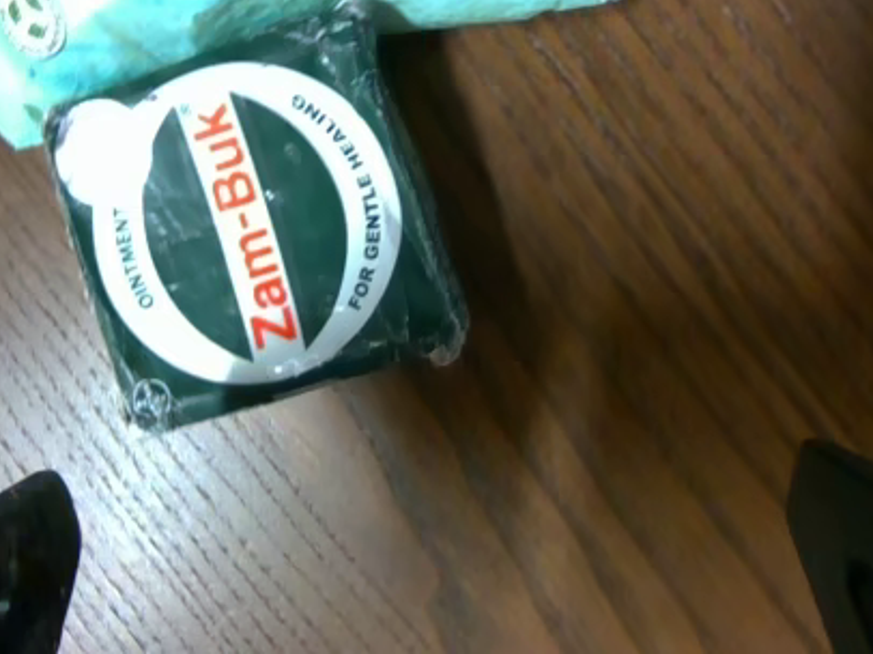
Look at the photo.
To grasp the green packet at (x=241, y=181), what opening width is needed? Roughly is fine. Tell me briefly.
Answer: I'd estimate 6 cm.
